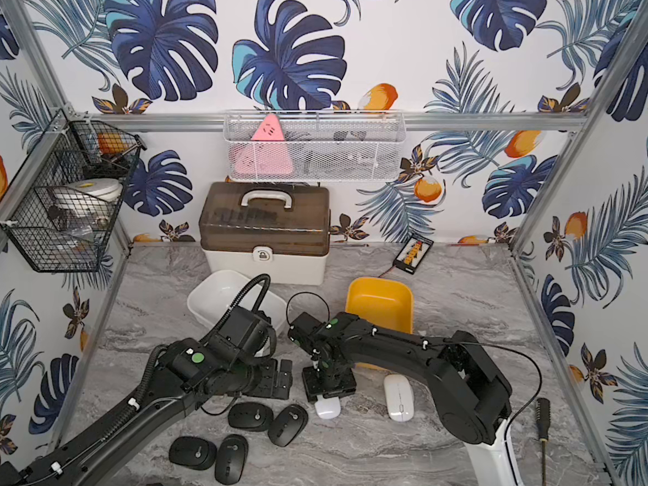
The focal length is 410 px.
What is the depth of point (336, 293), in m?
1.120
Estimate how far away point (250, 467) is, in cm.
84.0
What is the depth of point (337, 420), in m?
0.898
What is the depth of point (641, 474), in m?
0.813
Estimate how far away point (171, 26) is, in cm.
80.8
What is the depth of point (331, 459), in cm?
84.8
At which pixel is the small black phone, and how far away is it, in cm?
(414, 252), 119.9 cm
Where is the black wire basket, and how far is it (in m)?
(60, 215), 0.957 m
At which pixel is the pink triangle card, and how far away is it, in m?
(266, 154), 0.885 m
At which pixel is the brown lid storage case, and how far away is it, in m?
(266, 231), 0.984 m
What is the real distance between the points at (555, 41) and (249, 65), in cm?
62.4
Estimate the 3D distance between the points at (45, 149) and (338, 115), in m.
0.636
